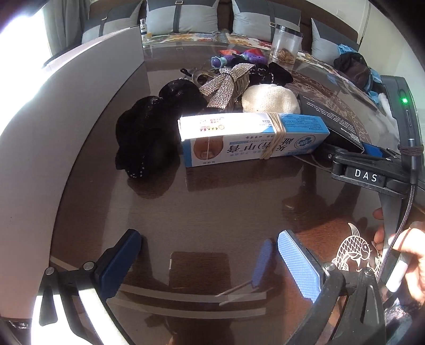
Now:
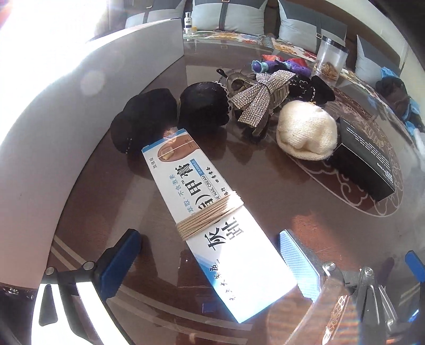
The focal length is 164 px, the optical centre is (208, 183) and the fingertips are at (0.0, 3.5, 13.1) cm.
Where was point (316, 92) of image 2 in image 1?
[275, 77]
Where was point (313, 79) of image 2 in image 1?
[270, 66]
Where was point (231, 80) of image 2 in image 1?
[196, 76]
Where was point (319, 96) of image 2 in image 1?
[277, 80]
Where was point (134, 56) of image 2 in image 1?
[97, 69]
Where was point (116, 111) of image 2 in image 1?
[90, 123]
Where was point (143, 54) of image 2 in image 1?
[108, 65]
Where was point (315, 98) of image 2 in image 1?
[274, 82]
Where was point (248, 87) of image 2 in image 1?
[213, 78]
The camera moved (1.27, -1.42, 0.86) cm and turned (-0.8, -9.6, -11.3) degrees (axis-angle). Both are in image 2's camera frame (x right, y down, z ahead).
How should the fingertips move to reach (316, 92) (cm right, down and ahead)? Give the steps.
Same point in image 1: (275, 77)
Lens distortion: too large to triangulate
Depth ~ 16.5 cm
Right of the camera ~ 15.2 cm
Down from the camera ~ -12.8 cm
From the fingertips = (right, down, depth) - fingertips = (15.2, -12.8, 16.5) - (0.0, 3.5, 13.1) = (15.2, -16.3, 3.4) cm
Is that point where the fingertips would close? no
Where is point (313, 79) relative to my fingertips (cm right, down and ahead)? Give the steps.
Same point in image 1: (270, 66)
Lens distortion: too large to triangulate
Depth ~ 16.6 cm
Right of the camera ~ 15.4 cm
Down from the camera ~ -15.3 cm
From the fingertips = (right, down, depth) - fingertips = (15.4, -15.3, 16.6) - (0.0, 3.5, 13.1) = (15.4, -18.8, 3.5) cm
Is that point where the fingertips would close? no
